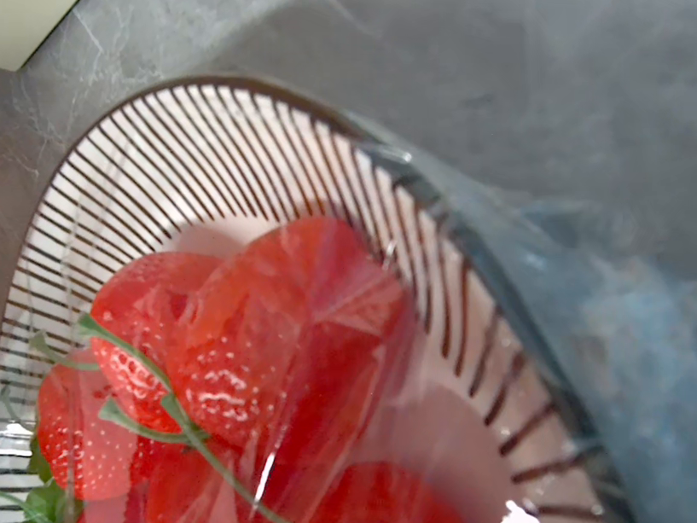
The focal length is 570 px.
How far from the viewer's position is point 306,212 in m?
0.11

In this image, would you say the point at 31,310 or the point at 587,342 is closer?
the point at 587,342

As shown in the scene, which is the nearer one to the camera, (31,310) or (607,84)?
(607,84)

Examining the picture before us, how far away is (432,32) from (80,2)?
169 mm

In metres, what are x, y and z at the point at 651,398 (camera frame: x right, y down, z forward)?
(0.049, 0.021, 0.094)

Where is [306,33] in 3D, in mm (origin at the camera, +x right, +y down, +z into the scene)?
(-11, -51, 150)

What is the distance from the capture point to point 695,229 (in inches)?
3.66

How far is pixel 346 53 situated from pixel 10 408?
150 millimetres

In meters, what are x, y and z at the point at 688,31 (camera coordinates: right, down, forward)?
(0.051, -0.031, 0.096)

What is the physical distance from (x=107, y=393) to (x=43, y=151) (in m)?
0.17

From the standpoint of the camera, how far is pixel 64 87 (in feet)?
0.79

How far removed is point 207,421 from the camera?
100 millimetres

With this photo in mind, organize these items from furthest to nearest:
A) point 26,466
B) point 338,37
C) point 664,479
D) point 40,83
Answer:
point 40,83 → point 26,466 → point 338,37 → point 664,479

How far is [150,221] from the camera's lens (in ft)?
0.48

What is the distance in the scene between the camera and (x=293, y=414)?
0.309 feet

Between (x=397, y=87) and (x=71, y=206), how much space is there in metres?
0.10

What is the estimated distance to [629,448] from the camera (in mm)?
95

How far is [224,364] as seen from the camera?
0.328 feet

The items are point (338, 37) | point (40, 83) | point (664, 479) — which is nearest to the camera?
point (664, 479)

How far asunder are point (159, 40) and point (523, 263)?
0.14m

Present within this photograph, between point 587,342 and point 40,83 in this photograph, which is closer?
point 587,342

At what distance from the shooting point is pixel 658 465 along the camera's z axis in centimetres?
9.2
